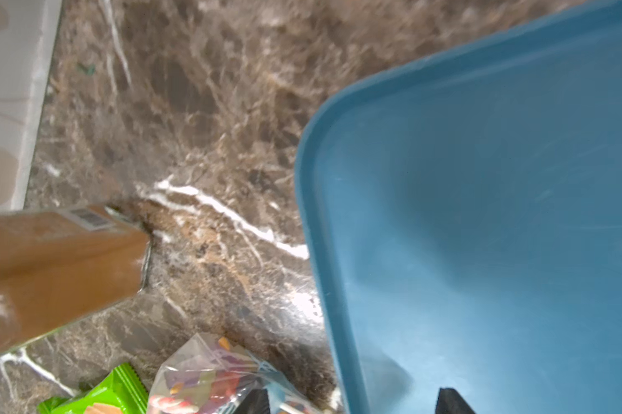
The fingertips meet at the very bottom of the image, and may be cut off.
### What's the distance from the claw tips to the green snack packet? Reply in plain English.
Roughly 8.0 inches.

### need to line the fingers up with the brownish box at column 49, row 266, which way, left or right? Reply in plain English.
Left.

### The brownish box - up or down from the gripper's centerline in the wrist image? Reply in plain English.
The answer is up.

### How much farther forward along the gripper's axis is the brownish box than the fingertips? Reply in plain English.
It's 1.5 inches.

